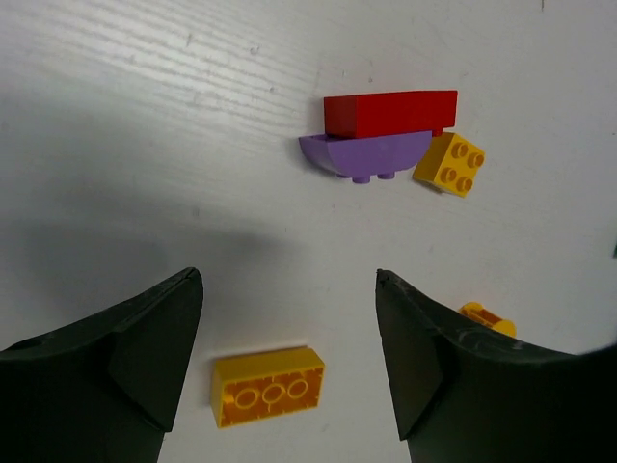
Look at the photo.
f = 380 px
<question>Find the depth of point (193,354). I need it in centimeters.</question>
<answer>21.5 cm</answer>
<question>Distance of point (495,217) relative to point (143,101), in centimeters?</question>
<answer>25.6 cm</answer>
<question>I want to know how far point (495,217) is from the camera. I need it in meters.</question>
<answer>0.290 m</answer>
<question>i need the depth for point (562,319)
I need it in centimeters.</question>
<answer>38.2 cm</answer>
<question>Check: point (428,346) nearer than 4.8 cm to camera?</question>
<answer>no</answer>
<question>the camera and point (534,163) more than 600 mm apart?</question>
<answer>no</answer>
